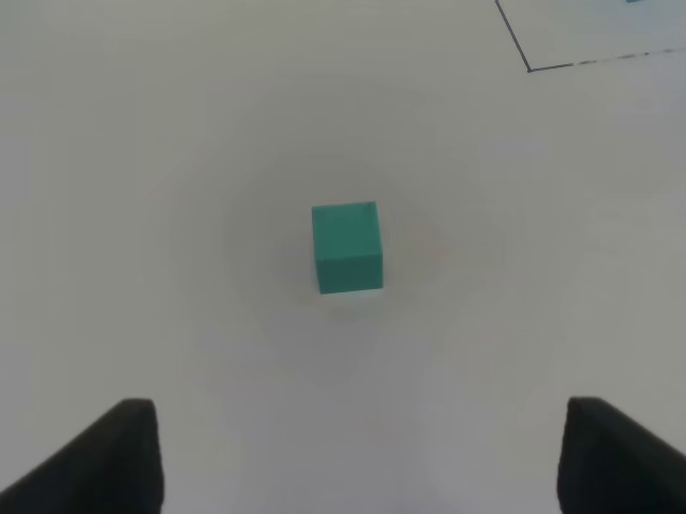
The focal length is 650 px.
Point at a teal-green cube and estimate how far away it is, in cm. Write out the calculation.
Location: (348, 246)
Endpoints: (344, 204), (351, 291)
Size in pixels = sqrt((351 - 344)**2 + (291 - 204)**2) = 87 px
Actual size ~ 5.5 cm
Distance from the camera = focal length * actual size / size in pixels = 650 * 5.5 / 87 = 41.1 cm
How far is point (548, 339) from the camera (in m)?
0.381
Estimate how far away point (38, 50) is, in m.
0.572
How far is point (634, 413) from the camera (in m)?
0.353
